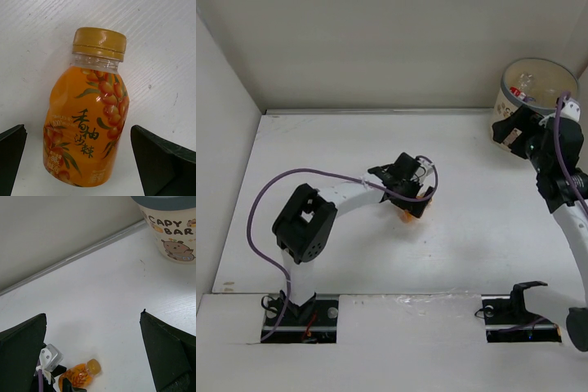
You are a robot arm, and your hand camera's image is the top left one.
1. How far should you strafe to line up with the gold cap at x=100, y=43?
right by 1.6 centimetres
